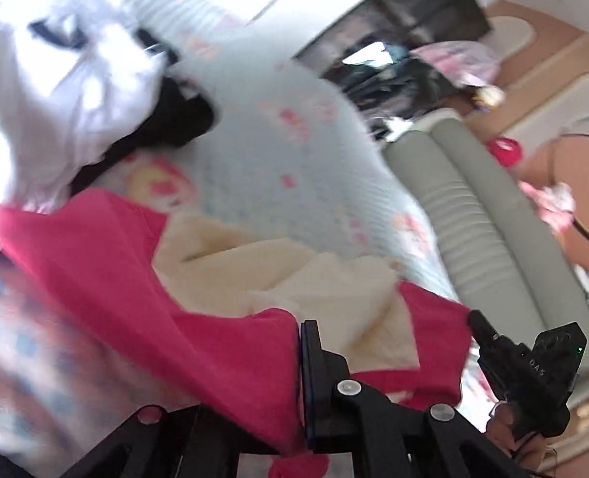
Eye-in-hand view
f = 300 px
How long would a straight line from the surface at column 530, row 140 to the surface at column 262, row 6 be? In centimeters, please. Reply in plain English.
Somewhere around 173.9 cm.
Depth to the surface at column 262, row 6, please. In centimeters, please. Reply in plain English.
I'd say 149.2 cm.
Measure the surface at column 355, row 74 to the surface at column 219, row 49, straight line. In centimeters, please. Reply in plain English.
About 160.5 cm, straight-line.
Depth reading at the surface at column 506, row 150? In centimeters, please. Reply in plain English.
The surface at column 506, row 150 sits about 113.7 cm away.
how far apart the surface at column 506, row 150 and the surface at column 427, row 111
In centimeters, please. Reply in plain English.
Roughly 55.2 cm.
What's the range from the camera to the surface at column 427, row 111? In centimeters, please. Reply in plain English.
Depth: 152.2 cm.
What is the range offset of the surface at column 530, row 140 behind the surface at column 344, row 196? In centimeters, please. Reply in plain English.
Depth difference is 33.1 cm.
Is the surface at column 355, row 74 or is the surface at column 219, row 49 the farther one from the camera? Reply in plain English.
I'd go with the surface at column 355, row 74.
